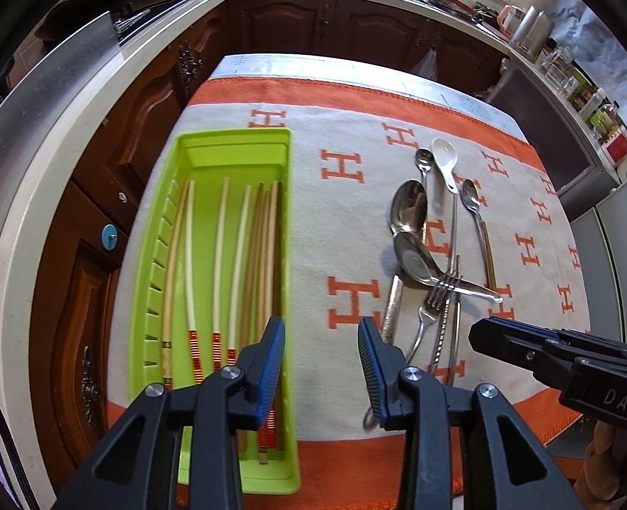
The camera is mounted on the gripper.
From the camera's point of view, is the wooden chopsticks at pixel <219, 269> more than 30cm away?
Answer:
no
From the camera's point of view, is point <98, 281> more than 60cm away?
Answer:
no
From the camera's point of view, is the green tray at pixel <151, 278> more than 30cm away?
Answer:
no
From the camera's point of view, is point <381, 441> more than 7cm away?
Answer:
yes
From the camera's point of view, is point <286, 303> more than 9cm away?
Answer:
yes
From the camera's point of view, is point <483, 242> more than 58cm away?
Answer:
no
